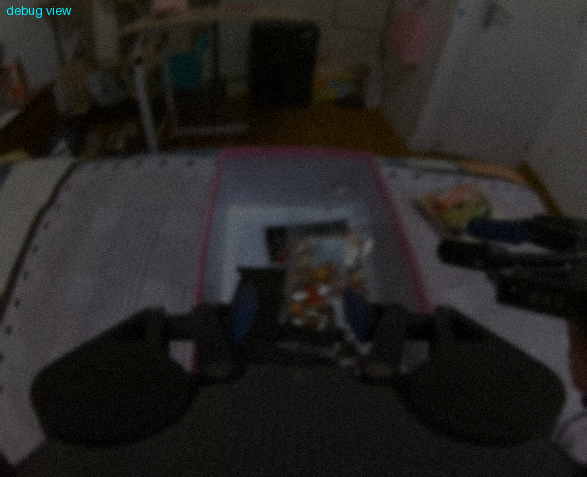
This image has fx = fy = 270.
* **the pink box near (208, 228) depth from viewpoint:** 10.2 inches
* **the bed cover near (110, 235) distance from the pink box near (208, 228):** 8.4 inches
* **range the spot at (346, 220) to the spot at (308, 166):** 4.1 inches
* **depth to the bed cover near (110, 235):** 13.6 inches
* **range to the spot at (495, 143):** 51.2 inches
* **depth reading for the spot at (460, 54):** 36.2 inches
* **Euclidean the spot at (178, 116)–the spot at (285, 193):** 45.5 inches
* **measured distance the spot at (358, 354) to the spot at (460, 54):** 53.0 inches
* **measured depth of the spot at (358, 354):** 9.3 inches
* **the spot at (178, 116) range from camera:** 48.9 inches
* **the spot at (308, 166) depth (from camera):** 14.3 inches
